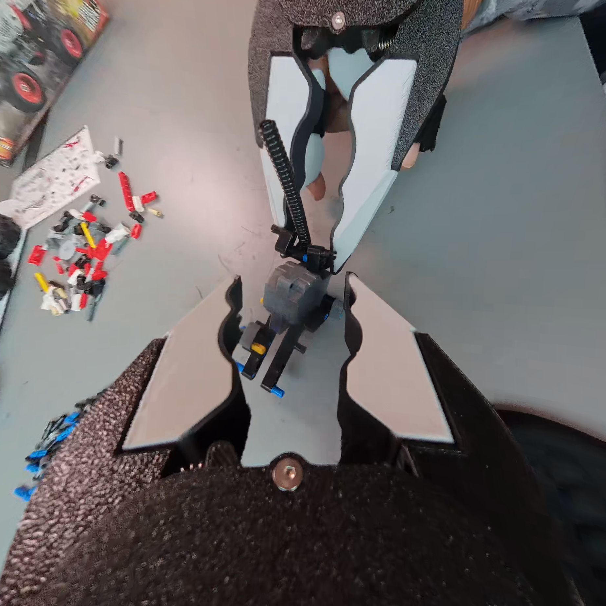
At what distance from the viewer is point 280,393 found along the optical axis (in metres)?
0.167

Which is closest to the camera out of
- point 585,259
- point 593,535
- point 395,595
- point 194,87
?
point 395,595

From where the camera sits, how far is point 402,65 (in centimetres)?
11.2

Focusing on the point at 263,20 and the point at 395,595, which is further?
the point at 263,20

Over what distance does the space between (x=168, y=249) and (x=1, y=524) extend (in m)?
0.288

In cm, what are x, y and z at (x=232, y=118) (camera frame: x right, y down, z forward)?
(-7.2, -18.7, 26.9)

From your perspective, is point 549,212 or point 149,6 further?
point 149,6

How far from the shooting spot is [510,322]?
0.161 meters

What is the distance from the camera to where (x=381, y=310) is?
0.106 m

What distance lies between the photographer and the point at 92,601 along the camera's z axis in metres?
0.037

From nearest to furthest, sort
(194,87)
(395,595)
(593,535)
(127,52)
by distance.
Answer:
(395,595) < (593,535) < (194,87) < (127,52)

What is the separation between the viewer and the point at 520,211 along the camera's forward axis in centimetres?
17.3

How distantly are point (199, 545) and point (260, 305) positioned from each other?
0.174m

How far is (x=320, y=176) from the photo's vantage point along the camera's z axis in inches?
7.90

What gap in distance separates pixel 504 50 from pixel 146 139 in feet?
1.132

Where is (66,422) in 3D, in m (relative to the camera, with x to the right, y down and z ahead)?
(-0.214, 0.108, 0.235)

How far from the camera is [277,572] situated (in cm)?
4.0

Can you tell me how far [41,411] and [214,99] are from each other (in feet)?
1.178

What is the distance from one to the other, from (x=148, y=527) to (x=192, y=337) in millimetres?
55

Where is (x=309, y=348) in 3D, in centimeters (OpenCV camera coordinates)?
(0.4, 3.4, 19.2)

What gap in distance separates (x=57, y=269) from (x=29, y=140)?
24.0 centimetres

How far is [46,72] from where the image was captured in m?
0.355

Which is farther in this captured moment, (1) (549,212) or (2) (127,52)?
(2) (127,52)
